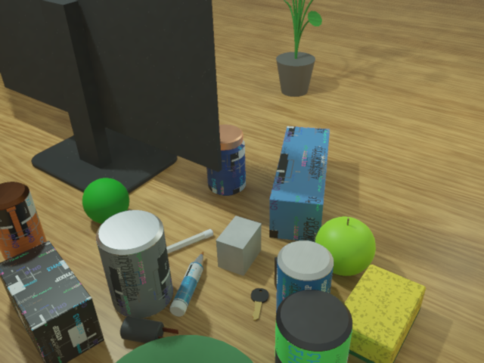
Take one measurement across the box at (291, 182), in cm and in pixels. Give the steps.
Real span ~ 6.9 cm
Edge pixels: (274, 181), (324, 185)
Apparent span = sqrt((324 - 274)**2 + (185 - 181)**2) = 50 px
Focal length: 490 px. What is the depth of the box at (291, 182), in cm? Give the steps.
Distance from the camera = focal length * real span / apparent span = 490 * 6.9 / 50 = 67.6 cm
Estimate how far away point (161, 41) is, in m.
0.627
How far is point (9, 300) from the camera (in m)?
0.603
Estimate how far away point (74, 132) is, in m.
0.818
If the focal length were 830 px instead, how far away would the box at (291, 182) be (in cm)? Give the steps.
Distance from the camera = focal length * real span / apparent span = 830 * 6.9 / 50 = 114.5 cm
